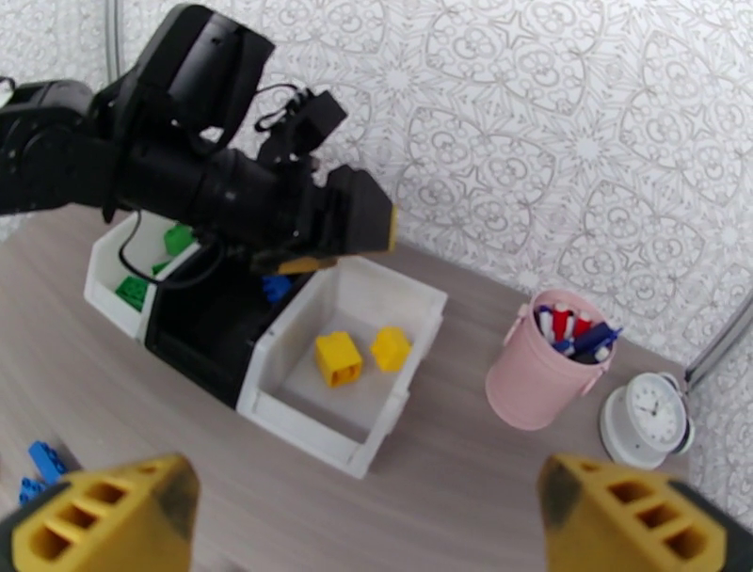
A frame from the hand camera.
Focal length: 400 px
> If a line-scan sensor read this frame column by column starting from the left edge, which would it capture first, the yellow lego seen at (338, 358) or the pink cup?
the yellow lego
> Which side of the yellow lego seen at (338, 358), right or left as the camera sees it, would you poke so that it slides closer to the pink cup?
left
